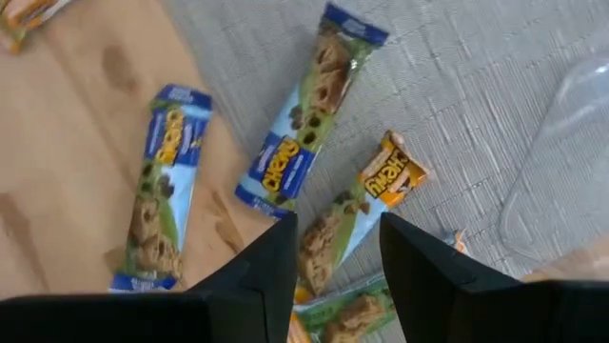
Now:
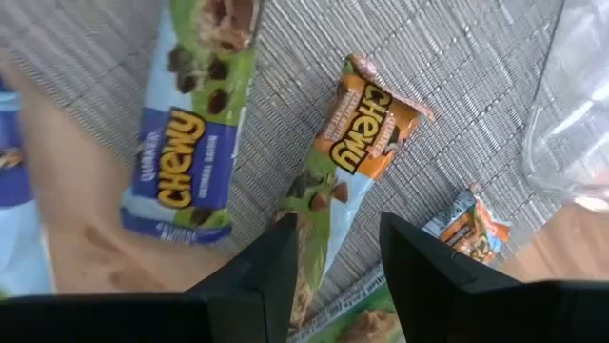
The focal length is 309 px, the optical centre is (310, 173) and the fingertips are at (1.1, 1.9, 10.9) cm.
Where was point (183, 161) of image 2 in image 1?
[281, 165]
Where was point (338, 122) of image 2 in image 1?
[373, 166]
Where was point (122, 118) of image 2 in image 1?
[254, 136]
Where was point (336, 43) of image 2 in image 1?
[383, 121]
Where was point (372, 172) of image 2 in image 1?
[388, 201]
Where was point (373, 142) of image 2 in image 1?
[392, 183]
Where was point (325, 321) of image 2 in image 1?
[336, 295]
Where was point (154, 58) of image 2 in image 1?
[282, 109]
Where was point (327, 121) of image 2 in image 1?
[367, 164]
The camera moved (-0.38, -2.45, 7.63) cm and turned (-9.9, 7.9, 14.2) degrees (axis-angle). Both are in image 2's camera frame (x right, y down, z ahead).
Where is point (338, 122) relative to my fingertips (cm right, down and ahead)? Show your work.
Same point in image 1: (373, 166)
Lens distortion: small
Without the rotation = (373, 166) rotated by (9.9, -7.9, -14.2) degrees = (321, 103)
Parallax in y = 103 - 122 = -19 px
Pixels from centre = 103 - 173 = -70 px
Depth = (focal length × move down - pixels from centre × move ahead) / parallax = (309 × (-2.45) - (-70) × 7.63) / (-19) = (-757.05 - (-534.1)) / (-19) = -222.95 / (-19) = 11.7 cm
Right of the camera = (x - centre x) × depth / focal length = (338 - 310) × 11.7 / 309 = 1.1 cm
Down from the camera = (y - centre y) × depth / focal length = (122 - 173) × 11.7 / 309 = -1.9 cm
From the fingertips = (right, down, depth) - fingertips = (1.1, -1.9, 11.7) - (1.1, 1.9, 10.9) = (0.0, -3.8, 0.8) cm
Would the fingertips close on that exact spot? no
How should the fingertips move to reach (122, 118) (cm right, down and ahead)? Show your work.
Same point in image 1: (254, 136)
Lens distortion: small
Without the rotation = (254, 136) rotated by (9.9, -7.9, -14.2) degrees = (191, 100)
Parallax in x = 191 - 122 = 69 px
Pixels from centre = 191 - 310 = -119 px
Depth = (focal length × move right - pixels from centre × move ahead) / parallax = (309 × (-0.38) - (-119) × 7.63) / 69 = (-117.42 - (-907.97)) / 69 = 790.55 / 69 = 11.5 cm
Right of the camera = (x - centre x) × depth / focal length = (122 - 310) × 11.5 / 309 = -7.0 cm
Down from the camera = (y - centre y) × depth / focal length = (118 - 173) × 11.5 / 309 = -2.0 cm
From the fingertips = (right, down, depth) - fingertips = (-7.0, -2.0, 11.5) - (1.1, 1.9, 10.9) = (-8.1, -3.9, 0.6) cm
Would the fingertips close on that exact spot? no
